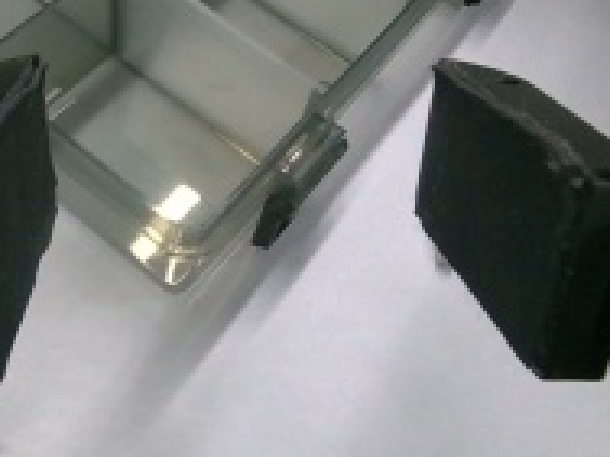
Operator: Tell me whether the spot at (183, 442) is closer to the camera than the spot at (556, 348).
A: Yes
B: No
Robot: B
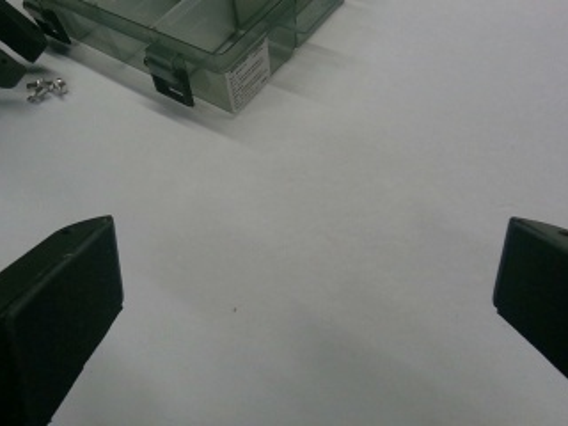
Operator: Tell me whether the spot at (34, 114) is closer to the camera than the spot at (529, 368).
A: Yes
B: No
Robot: B
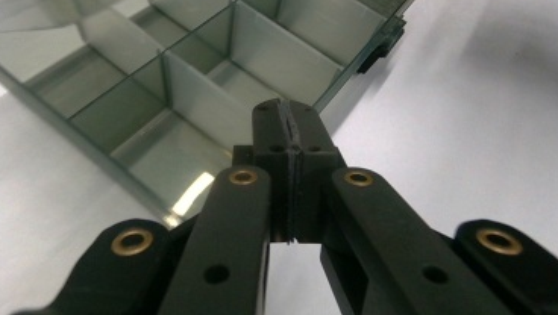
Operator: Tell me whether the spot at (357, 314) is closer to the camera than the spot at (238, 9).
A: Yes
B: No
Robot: A
